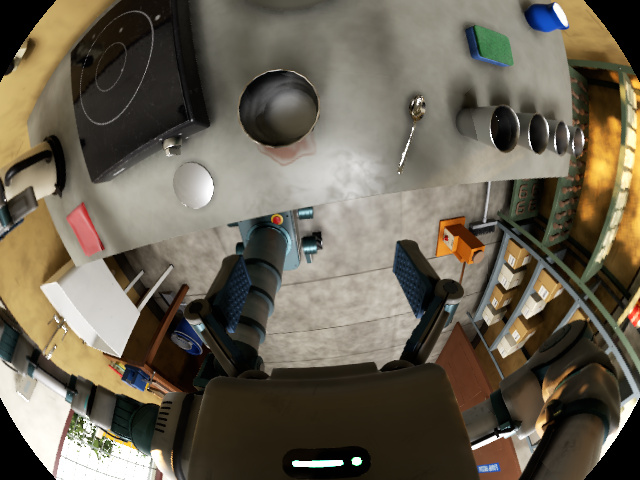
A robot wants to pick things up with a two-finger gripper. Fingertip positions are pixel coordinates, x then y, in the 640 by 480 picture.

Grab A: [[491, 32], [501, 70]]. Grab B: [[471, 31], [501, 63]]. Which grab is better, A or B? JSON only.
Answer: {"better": "A", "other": "too_narrow"}

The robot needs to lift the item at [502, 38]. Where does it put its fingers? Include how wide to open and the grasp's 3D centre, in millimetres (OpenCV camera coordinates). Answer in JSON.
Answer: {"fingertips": [[468, 23], [475, 64]], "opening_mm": 87, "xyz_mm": [268, -346, 192]}

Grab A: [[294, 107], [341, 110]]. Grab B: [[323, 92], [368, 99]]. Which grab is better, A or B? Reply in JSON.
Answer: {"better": "A", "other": "finger_hits_object"}

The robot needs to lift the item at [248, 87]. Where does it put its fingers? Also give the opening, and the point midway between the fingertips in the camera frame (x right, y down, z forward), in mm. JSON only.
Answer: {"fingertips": [[246, 138], [324, 128]], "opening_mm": 90, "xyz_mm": [-40, -121, 218]}

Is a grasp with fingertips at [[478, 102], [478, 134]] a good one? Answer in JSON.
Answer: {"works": false, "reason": "finger_hits_object"}

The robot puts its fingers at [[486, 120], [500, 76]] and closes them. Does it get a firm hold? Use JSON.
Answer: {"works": false, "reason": "slips"}

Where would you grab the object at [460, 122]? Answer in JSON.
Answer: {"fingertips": [[480, 100], [480, 149]]}

